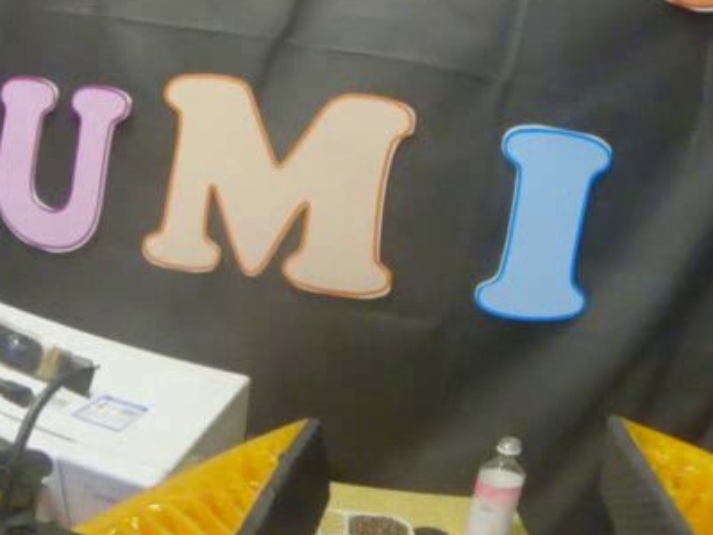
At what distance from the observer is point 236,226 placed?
0.822 metres

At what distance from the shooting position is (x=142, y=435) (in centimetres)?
44.4

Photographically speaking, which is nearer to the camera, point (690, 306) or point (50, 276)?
point (690, 306)

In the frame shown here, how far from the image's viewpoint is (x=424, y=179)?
78.9 centimetres

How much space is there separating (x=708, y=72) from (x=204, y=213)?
818 millimetres

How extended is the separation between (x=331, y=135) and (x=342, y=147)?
0.026 m

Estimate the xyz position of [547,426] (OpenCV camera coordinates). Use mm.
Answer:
(275, 281, 804)

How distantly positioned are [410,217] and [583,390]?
1.274 feet

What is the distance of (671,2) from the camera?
0.702 meters

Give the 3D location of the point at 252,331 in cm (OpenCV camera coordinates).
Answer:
(-15.5, 11.0, 83.8)

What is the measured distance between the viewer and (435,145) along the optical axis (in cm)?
78.2

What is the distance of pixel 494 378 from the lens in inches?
32.11

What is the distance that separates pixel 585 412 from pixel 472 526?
0.882 feet

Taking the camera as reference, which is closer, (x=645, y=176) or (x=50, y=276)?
(x=645, y=176)

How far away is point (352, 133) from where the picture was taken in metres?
0.793

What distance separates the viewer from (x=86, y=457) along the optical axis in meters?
0.382

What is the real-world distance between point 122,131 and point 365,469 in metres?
0.694

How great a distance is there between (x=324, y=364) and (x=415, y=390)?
0.139 metres

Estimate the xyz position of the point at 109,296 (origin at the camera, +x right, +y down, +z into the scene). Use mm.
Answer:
(-397, 63, 859)

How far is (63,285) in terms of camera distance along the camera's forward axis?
864 millimetres
